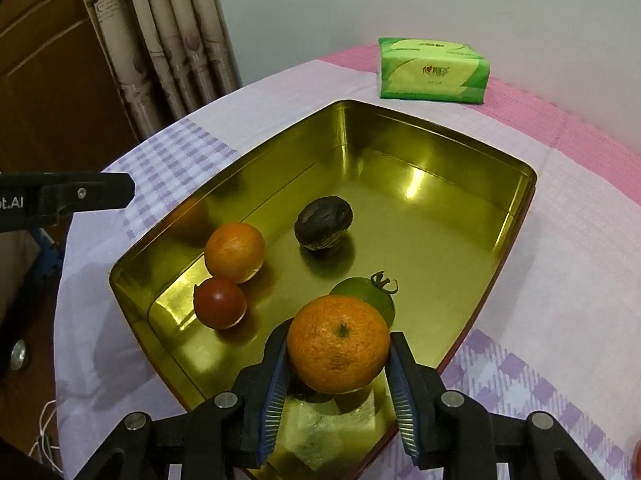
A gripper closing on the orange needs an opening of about 1.4 inches.
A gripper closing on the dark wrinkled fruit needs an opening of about 1.6 inches.
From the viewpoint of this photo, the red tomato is 6.5 inches away.
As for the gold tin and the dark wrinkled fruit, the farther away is the gold tin.
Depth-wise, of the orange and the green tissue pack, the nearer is the orange.
